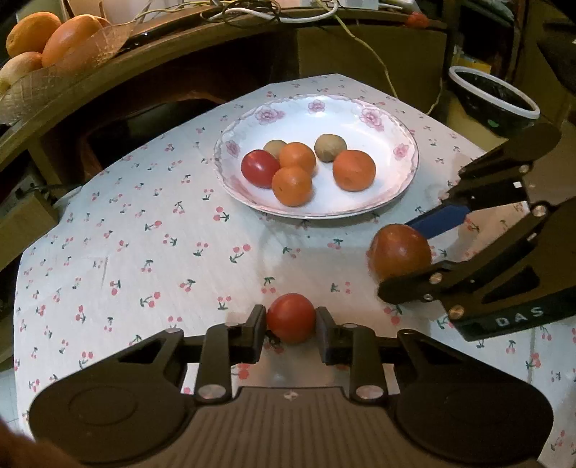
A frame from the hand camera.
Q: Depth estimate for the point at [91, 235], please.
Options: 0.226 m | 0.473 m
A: 0.226 m
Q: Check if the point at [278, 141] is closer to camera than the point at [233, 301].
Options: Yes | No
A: No
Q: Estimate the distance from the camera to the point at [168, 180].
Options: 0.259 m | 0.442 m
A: 0.259 m
